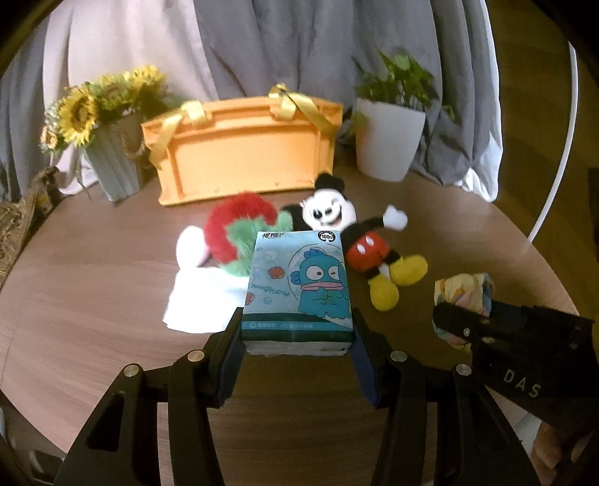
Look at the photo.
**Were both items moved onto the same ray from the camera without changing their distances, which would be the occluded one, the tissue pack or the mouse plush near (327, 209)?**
the mouse plush

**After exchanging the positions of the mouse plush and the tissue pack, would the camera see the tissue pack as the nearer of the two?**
no

